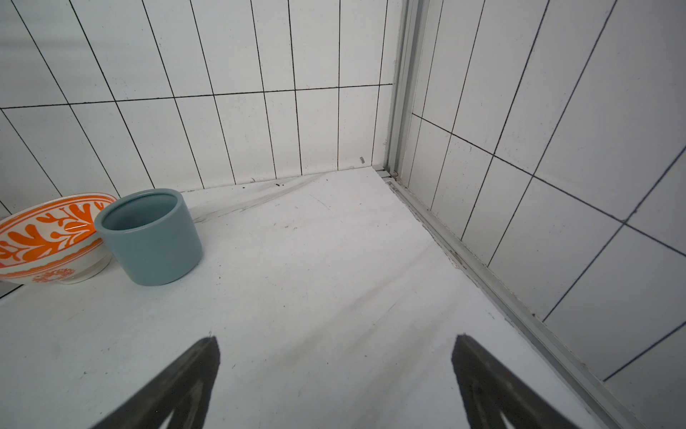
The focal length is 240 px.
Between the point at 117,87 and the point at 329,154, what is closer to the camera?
the point at 117,87

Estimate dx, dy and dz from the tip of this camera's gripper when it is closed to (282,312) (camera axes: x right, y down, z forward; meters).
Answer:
(-0.050, 0.039, 0.142)

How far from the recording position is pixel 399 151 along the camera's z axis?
49.3 cm

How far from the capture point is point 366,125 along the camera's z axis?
0.47 meters

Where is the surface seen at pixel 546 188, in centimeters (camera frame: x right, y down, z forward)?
(22.0, -2.5, 24.7)

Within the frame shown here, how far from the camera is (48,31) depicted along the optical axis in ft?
0.98

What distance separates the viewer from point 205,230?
33.4 centimetres

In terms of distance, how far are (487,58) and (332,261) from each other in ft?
0.97

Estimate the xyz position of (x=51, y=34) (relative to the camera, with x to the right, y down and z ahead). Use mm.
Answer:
(-352, -211, 300)

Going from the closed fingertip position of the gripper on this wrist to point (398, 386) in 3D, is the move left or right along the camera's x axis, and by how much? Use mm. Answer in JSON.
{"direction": "right", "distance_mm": 51}

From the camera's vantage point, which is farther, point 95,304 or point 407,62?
point 407,62

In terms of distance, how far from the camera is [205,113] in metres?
0.39

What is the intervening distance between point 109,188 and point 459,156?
1.869 ft

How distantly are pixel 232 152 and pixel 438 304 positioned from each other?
0.39 metres

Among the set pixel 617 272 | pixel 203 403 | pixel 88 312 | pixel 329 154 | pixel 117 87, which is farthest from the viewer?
pixel 329 154

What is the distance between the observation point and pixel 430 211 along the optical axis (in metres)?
0.43

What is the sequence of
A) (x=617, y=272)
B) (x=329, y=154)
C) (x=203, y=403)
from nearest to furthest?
(x=203, y=403), (x=617, y=272), (x=329, y=154)

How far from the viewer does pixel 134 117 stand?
0.37 m

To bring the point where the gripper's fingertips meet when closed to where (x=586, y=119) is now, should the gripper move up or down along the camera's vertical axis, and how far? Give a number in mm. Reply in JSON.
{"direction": "up", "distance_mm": 128}

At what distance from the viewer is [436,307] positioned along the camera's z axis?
0.24 meters

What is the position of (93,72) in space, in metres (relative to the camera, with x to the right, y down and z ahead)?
(-0.327, -0.182, 0.328)

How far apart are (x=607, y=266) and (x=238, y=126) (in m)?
0.48

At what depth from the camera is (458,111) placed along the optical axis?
0.34 metres

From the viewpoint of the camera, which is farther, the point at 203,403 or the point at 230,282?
the point at 230,282

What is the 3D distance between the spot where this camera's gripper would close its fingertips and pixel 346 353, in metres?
0.13

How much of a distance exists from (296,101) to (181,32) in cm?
17.6

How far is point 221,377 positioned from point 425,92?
45.0cm
